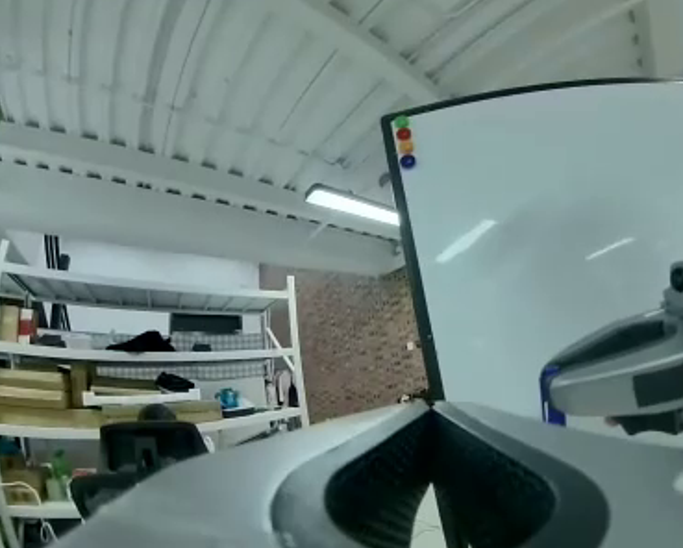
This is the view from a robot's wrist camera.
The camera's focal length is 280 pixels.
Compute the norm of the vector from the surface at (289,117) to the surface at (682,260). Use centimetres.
207.4 cm

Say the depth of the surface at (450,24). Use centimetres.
113.1 cm

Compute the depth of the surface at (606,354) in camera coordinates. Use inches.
4.9 in

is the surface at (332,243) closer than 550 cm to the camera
yep

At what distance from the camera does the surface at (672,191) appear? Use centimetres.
25.6 cm

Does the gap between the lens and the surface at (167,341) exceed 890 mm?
yep

